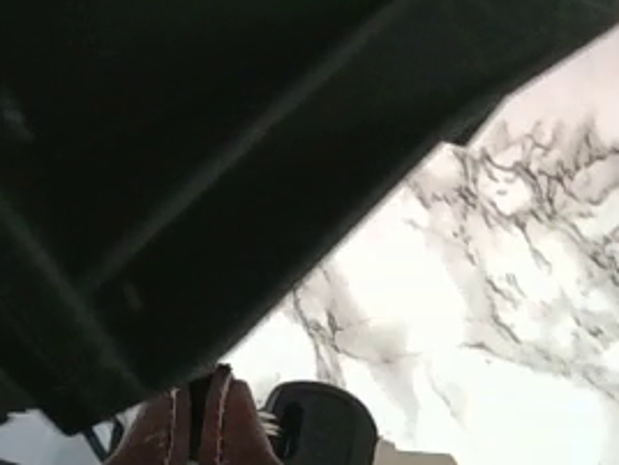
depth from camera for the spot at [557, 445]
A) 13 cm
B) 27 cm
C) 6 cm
B
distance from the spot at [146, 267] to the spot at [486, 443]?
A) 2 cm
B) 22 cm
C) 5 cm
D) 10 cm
B
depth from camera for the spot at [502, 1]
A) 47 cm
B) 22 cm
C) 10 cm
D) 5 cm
C
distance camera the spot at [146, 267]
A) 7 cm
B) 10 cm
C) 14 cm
B
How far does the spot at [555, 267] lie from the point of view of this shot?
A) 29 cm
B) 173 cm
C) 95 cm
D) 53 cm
A
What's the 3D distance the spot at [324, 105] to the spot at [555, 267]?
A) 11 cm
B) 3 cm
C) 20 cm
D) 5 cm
C
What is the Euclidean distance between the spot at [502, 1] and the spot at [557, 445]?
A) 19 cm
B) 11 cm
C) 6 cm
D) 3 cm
A
